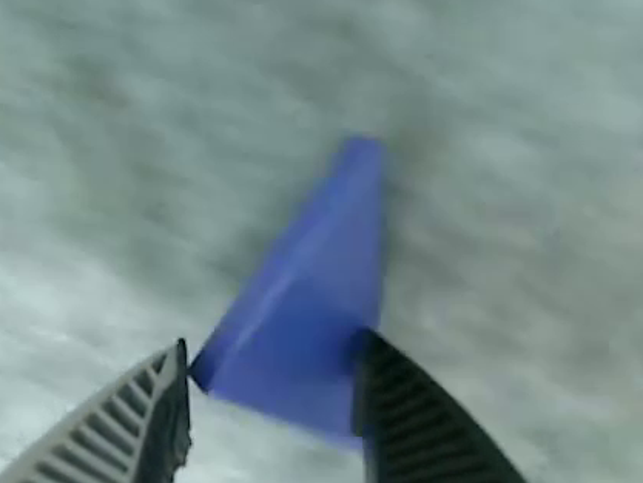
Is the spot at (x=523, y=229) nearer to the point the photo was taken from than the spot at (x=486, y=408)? yep
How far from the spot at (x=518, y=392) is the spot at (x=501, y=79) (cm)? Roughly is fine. 7 cm
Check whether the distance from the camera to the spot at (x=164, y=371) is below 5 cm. nope
